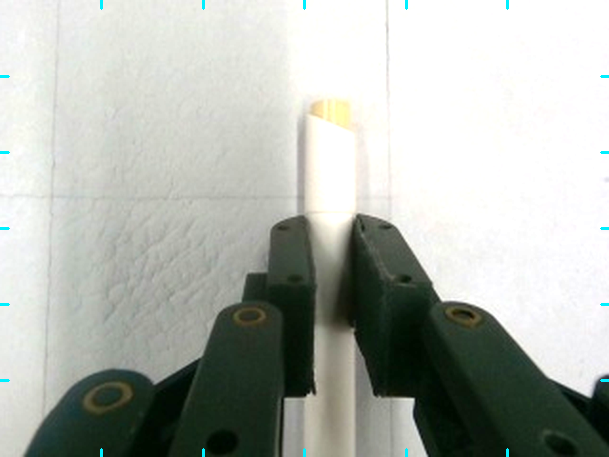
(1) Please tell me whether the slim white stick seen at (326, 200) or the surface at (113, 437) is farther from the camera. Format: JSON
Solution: {"value": "slim white stick seen at (326, 200)"}
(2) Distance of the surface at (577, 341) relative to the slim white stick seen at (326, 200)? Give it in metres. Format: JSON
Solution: {"value_m": 0.082}
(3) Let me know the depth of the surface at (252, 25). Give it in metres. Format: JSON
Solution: {"value_m": 0.115}
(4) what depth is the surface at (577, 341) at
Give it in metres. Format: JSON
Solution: {"value_m": 0.114}
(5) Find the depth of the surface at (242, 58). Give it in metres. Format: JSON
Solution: {"value_m": 0.115}
